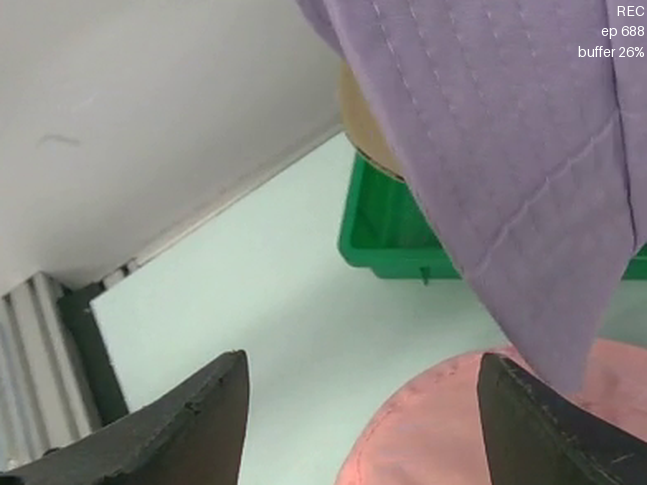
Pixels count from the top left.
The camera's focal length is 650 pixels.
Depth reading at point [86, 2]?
53.6 cm

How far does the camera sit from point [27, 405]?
61.2 cm

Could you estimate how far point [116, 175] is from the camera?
65.8 cm

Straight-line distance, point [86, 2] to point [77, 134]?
12.5 cm

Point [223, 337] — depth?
57.4 cm

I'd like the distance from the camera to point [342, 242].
50.7 cm

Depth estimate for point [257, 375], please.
54.3 cm

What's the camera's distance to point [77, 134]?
61.1 cm

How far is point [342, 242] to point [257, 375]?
13.8 cm

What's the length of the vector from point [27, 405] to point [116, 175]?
23.7 cm

